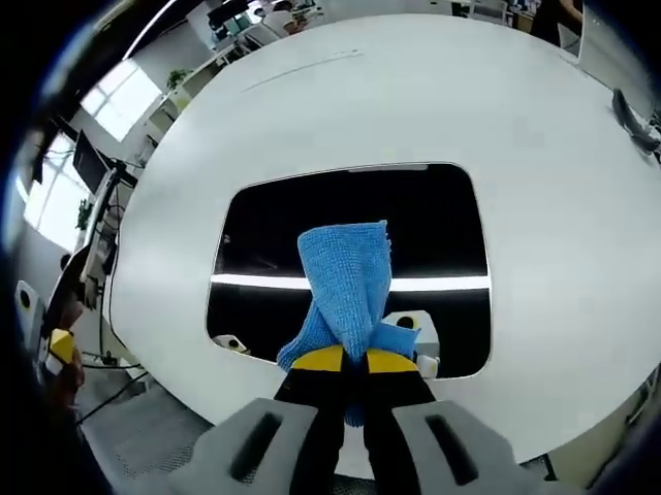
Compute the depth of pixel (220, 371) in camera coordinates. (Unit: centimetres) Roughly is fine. 15 cm.
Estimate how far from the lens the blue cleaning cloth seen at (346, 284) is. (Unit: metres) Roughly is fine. 0.11 m from the camera.
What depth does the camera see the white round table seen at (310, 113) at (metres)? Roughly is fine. It's roughly 0.22 m from the lens.
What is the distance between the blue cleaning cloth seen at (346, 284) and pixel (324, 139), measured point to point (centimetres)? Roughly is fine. About 16 cm apart.
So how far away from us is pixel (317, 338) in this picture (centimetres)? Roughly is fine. The depth is 11 cm.
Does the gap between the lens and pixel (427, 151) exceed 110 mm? Yes
